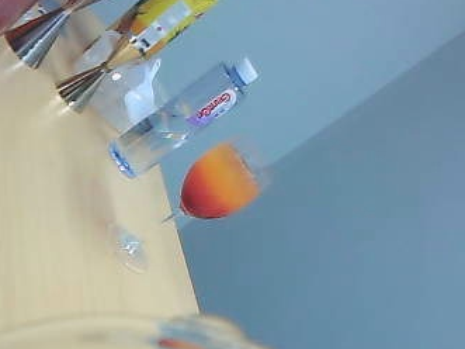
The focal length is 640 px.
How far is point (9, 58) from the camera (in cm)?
83.0
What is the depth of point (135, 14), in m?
1.07
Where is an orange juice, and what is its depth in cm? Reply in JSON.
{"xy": [221, 185], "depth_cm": 73.5}
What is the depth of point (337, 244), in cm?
219.0
